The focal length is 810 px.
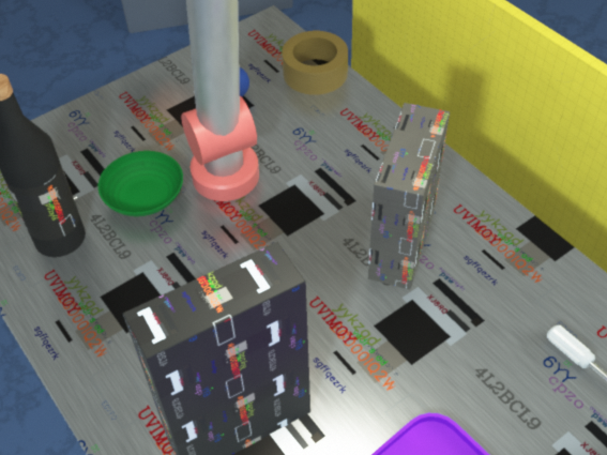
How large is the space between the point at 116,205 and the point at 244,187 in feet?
0.64

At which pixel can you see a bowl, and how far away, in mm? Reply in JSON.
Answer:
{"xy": [140, 183], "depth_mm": 1268}

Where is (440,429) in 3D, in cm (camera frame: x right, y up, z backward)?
(16.8, -24.8, -100.1)

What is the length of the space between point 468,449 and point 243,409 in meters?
0.28

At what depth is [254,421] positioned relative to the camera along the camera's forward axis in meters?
0.96

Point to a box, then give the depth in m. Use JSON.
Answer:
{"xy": [226, 357], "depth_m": 0.822}

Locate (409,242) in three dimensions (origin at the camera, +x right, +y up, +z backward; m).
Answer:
(0.137, -0.019, -1.056)

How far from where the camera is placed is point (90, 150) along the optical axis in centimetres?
132.2

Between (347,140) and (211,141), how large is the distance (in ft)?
0.86

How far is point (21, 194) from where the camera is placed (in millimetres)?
1079

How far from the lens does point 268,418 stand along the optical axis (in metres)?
0.97

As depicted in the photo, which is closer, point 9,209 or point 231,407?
point 231,407

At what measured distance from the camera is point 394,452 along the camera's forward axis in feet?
3.23

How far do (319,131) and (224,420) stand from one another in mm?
575

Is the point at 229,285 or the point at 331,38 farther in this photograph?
the point at 331,38

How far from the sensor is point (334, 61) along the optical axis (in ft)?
4.50

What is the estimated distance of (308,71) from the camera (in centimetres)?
135.8

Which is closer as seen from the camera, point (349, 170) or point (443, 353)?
point (443, 353)

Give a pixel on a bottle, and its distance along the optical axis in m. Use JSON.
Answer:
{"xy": [33, 175], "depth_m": 1.054}

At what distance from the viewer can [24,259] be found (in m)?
1.19
